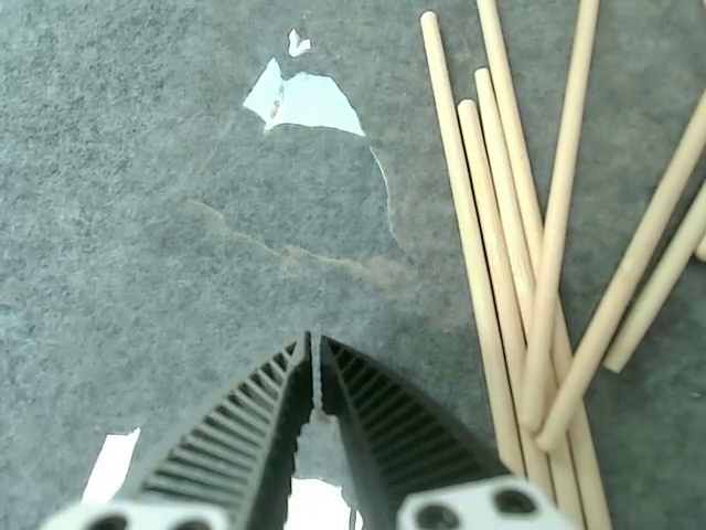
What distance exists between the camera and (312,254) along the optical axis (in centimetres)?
16.3

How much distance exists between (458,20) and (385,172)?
0.060m

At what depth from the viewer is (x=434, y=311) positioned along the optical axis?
15.0 centimetres

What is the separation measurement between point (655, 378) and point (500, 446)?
4.5 centimetres

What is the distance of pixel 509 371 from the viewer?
5.45 inches

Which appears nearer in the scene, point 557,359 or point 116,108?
point 557,359

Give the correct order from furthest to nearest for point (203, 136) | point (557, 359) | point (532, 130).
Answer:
point (203, 136) > point (532, 130) > point (557, 359)

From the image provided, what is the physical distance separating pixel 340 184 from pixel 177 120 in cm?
7.0

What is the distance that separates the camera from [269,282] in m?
0.164

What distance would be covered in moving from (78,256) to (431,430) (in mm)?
148

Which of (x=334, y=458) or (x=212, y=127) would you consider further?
(x=212, y=127)

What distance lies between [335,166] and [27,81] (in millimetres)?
143

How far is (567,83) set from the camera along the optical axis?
0.158 metres

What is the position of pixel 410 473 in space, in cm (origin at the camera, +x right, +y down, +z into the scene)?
(1.0, 3.4, 8.2)

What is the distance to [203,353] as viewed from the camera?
0.163 m

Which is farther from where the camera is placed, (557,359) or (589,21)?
(589,21)

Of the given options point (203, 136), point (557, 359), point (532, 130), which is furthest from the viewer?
point (203, 136)

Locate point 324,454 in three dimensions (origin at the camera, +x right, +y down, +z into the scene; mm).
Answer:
(-8, 56, 148)

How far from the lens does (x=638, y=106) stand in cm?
15.2

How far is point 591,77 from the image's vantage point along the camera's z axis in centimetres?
15.7

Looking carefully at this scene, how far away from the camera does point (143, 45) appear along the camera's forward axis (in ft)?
0.651

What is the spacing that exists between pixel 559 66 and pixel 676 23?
0.124ft

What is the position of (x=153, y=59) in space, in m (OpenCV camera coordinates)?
(-0.077, -0.081, 0.196)
